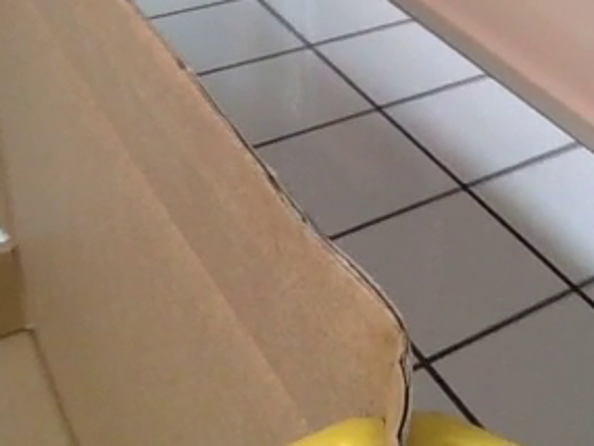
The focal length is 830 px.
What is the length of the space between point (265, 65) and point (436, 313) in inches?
10.54

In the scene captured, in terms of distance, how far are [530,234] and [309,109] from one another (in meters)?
0.183

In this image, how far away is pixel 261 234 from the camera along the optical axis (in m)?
0.130

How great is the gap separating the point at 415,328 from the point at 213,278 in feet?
0.909

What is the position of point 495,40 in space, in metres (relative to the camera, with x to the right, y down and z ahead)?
(0.161, -0.148, 0.650)

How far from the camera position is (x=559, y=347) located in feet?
1.340

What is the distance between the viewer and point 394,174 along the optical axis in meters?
0.515

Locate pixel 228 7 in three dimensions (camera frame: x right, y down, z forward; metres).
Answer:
(-0.057, -0.181, 0.686)

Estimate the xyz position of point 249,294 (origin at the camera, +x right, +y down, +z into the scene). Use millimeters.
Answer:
(-8, 12, 143)

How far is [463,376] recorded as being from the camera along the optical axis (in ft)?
1.302

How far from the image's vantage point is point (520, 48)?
62.8 cm

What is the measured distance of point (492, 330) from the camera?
418 millimetres

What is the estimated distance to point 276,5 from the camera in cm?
69.0

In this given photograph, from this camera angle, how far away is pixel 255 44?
2.100 feet

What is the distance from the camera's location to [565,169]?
517 millimetres

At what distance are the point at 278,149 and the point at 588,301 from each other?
218 millimetres
